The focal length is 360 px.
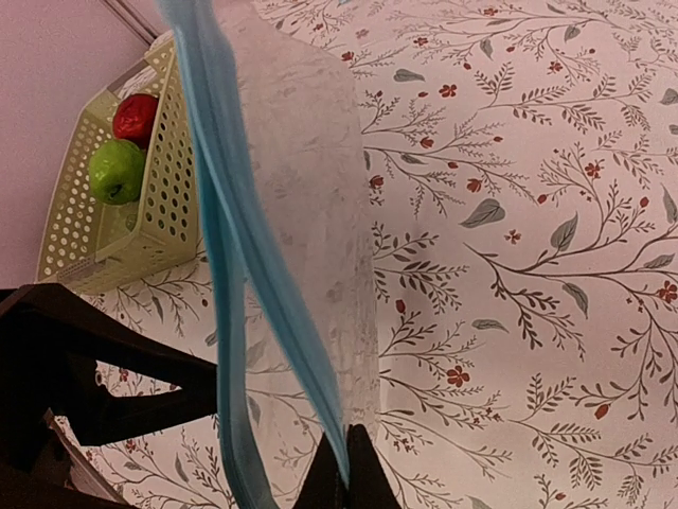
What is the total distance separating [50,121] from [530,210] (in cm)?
75.0

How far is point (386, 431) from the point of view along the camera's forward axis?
8.68 inches

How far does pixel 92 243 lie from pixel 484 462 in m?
0.495

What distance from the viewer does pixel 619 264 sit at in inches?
7.73

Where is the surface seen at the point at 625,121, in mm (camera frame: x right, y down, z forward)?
(236, -109, 221)

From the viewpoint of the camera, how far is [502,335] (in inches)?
8.43

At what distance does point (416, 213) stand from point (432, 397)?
13.1cm

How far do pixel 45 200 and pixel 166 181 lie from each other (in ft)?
1.428

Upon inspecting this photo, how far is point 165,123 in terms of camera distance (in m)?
0.319

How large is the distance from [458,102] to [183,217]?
27.3 cm

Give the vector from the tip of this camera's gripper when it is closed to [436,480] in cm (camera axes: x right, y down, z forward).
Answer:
(6.1, 9.5, 10.4)

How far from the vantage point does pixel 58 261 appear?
348 mm

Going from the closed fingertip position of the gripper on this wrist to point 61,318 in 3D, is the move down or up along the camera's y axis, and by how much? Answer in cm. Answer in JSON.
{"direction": "up", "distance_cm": 3.0}

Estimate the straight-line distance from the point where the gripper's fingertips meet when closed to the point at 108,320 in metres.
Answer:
0.088

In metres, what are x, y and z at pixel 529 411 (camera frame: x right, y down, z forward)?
(0.119, 0.100, 0.191)

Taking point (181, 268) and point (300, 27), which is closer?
point (181, 268)

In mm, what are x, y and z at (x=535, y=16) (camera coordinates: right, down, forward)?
(204, -248, 285)

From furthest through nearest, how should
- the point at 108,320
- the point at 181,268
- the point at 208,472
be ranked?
the point at 181,268 → the point at 208,472 → the point at 108,320

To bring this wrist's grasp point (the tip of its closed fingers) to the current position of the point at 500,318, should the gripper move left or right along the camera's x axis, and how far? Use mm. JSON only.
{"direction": "right", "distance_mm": 103}

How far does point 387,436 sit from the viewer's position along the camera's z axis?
0.219 metres

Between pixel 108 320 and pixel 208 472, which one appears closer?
pixel 108 320

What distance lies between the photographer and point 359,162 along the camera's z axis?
297 millimetres

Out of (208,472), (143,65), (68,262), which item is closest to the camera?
(208,472)

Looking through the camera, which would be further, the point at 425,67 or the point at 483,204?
the point at 425,67

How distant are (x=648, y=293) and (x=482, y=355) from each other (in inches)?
5.02

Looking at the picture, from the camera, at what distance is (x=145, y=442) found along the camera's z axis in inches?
11.22

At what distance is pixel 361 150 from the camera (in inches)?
11.95
